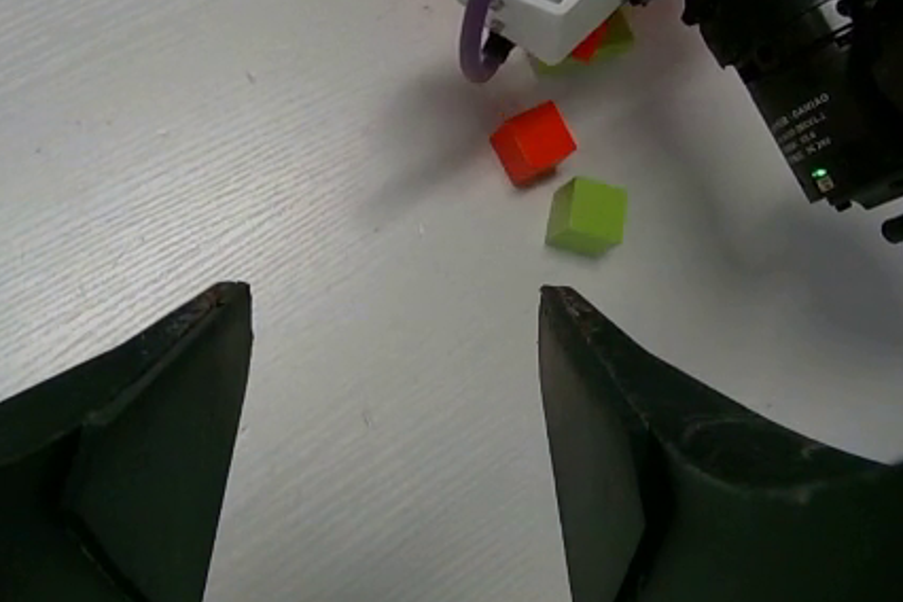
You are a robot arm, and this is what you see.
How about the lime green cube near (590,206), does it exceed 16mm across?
yes
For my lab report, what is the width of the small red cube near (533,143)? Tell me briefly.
Side to side, the width of the small red cube near (533,143) is about 32mm.
